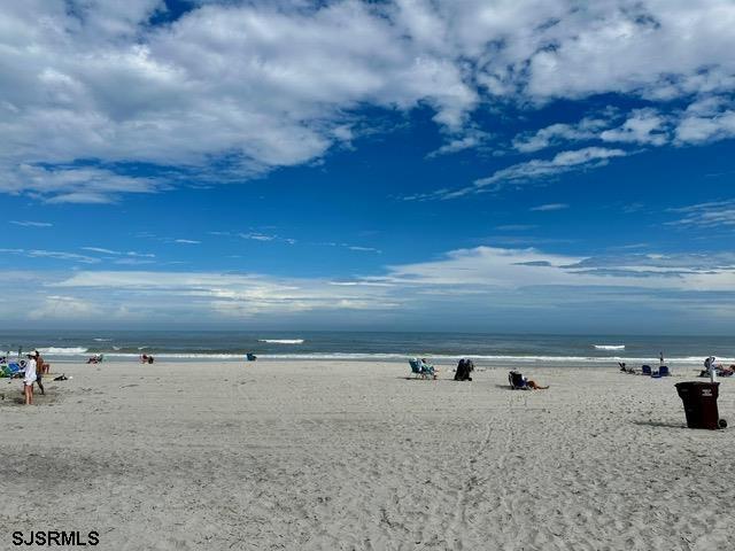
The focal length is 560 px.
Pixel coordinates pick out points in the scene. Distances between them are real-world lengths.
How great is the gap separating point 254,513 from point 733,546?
5043mm

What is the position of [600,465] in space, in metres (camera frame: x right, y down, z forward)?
(3.58, 2.93, 8.59)

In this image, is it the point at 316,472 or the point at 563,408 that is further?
the point at 563,408

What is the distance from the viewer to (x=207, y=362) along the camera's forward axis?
120 ft

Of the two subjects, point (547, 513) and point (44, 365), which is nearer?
point (547, 513)

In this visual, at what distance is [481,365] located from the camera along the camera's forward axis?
3516 centimetres

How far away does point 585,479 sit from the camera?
784 centimetres

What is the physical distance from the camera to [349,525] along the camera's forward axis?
6.14m

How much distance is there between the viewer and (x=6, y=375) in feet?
71.7

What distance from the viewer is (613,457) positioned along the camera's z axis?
29.9ft

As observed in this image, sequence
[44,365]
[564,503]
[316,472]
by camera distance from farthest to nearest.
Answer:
[44,365] → [316,472] → [564,503]

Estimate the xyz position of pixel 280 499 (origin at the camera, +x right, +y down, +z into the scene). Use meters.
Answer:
(-1.09, 2.82, 7.00)

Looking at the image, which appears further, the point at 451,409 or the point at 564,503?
the point at 451,409

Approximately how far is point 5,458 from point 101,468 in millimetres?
1805

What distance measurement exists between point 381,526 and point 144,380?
1735cm

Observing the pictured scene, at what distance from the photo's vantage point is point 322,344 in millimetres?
68125

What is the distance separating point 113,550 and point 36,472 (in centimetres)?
344

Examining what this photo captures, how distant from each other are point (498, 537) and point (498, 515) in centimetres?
64

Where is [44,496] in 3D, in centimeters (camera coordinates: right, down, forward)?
(-406, 277, 700)

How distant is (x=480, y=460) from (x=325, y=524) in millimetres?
3615

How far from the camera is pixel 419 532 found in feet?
19.5

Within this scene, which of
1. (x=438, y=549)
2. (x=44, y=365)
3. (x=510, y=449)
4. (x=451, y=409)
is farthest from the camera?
(x=44, y=365)

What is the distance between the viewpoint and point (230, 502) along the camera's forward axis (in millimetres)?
6875
